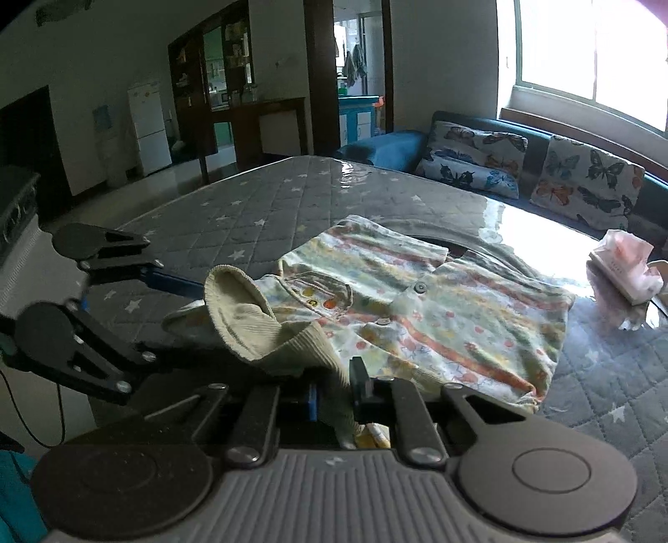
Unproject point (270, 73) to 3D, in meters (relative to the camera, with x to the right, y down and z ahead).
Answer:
(-0.643, -2.193, 2.570)

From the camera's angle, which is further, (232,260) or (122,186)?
(122,186)

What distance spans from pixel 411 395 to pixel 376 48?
15.478 ft

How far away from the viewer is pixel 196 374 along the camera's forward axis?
247 millimetres

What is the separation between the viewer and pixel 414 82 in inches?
70.97

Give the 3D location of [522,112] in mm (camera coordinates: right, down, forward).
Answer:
(1294, -1203, 1574)

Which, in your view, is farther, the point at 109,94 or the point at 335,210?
the point at 109,94

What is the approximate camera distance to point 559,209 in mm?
1303

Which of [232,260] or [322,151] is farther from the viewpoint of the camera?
[322,151]

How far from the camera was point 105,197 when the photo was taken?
3.423 metres

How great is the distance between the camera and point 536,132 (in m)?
1.370

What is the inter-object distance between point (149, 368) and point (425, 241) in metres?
0.377

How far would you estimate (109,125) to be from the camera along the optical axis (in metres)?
3.204

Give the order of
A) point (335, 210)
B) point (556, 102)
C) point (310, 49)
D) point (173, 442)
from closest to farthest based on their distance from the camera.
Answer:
point (173, 442) → point (335, 210) → point (556, 102) → point (310, 49)

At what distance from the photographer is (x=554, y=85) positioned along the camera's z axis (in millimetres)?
1619

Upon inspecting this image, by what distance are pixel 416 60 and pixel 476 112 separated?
0.567 meters

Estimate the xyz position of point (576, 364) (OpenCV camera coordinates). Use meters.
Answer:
(0.239, 0.074, 0.229)

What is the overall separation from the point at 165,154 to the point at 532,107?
15.076 ft

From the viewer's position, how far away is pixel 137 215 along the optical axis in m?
2.614

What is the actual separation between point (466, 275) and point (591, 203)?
1533 mm

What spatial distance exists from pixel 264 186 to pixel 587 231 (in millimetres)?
1526

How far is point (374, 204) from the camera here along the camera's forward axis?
536mm

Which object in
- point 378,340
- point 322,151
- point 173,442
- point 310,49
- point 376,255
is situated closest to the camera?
point 173,442
